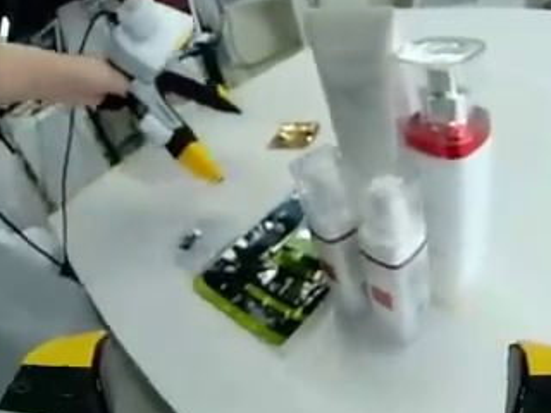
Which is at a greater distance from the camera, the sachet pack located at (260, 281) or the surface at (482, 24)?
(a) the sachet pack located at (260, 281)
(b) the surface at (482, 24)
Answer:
(b) the surface at (482, 24)
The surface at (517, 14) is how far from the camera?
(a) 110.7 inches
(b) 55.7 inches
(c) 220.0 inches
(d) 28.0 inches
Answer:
(d) 28.0 inches
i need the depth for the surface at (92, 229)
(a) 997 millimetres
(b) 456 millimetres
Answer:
(b) 456 millimetres
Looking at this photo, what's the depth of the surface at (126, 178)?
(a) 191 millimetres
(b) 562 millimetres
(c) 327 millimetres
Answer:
(b) 562 millimetres
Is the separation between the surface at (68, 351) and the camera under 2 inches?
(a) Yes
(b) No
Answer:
(b) No
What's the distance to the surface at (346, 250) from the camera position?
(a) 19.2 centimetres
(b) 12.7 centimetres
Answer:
(a) 19.2 centimetres
